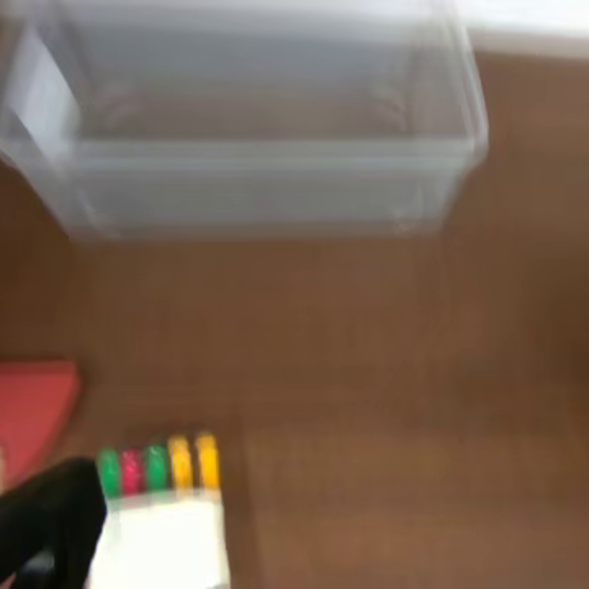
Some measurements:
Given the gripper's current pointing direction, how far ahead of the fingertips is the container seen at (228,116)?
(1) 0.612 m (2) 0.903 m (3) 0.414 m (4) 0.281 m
3
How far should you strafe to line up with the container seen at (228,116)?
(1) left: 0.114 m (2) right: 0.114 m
1
